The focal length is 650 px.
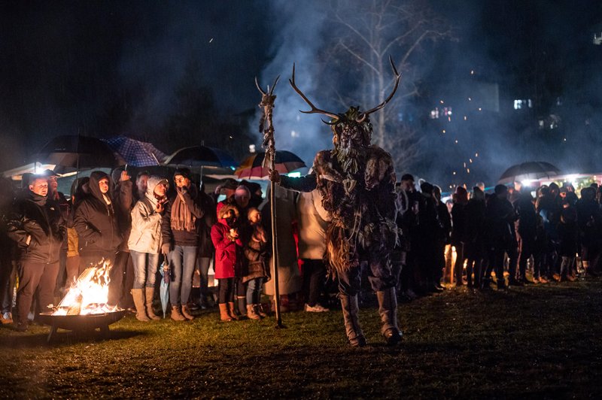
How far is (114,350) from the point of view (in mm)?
7398

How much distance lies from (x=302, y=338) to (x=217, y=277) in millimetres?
2427

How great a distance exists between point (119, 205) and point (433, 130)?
166 ft

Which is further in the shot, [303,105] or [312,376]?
[303,105]

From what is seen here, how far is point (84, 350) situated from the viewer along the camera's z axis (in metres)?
7.46

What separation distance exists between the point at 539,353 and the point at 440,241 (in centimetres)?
658

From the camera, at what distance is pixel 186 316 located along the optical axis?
998 cm

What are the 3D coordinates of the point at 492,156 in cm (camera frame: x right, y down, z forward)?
(1649, -373, 5606)

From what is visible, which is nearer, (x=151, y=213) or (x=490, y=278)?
(x=151, y=213)

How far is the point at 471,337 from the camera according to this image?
757cm

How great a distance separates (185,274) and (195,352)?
3.08 m

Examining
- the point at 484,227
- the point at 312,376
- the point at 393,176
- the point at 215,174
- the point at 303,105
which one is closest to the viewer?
the point at 312,376

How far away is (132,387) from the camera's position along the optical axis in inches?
221

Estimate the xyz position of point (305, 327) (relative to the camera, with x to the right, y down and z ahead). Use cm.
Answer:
(7, 174, 891)

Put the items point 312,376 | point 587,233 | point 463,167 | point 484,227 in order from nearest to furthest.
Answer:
point 312,376 < point 484,227 < point 587,233 < point 463,167

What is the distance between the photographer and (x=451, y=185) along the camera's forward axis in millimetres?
55188

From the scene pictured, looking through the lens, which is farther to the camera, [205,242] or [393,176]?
[205,242]

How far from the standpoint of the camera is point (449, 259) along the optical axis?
15.0 metres

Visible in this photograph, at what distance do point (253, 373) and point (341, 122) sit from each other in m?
3.13

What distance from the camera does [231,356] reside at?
6.91 meters

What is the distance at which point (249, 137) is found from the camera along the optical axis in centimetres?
4050

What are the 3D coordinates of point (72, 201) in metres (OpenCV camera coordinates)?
(-3.70, 0.02, 10.55)

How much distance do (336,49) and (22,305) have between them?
83.2 ft
